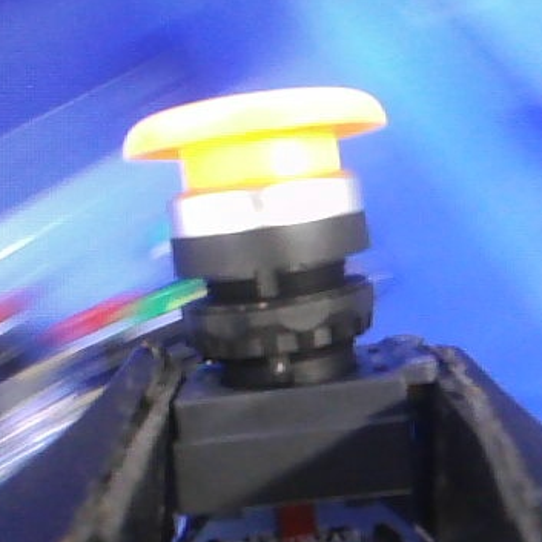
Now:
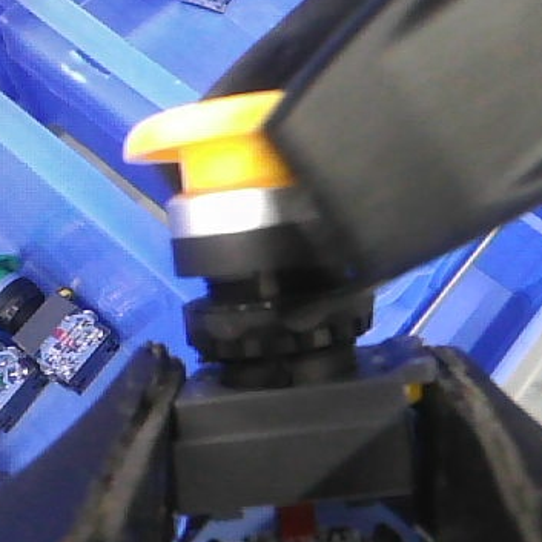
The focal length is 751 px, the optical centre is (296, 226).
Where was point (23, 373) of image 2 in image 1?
hidden
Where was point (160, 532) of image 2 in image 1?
on the gripper
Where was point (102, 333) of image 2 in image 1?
hidden
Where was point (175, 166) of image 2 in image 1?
moved
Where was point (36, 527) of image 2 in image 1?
on the gripper
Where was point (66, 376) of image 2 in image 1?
hidden
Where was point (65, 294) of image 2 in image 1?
hidden
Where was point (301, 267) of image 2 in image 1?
moved
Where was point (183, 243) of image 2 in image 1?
moved
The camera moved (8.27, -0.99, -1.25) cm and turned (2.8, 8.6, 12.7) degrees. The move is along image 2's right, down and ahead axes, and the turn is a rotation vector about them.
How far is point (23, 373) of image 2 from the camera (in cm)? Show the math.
Same point in image 1: hidden, so can't triangulate
Depth ≈ 37.4 cm
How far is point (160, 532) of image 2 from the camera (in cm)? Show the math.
Same point in image 1: it moves with the camera, so can't triangulate
Depth ≈ 10.3 cm
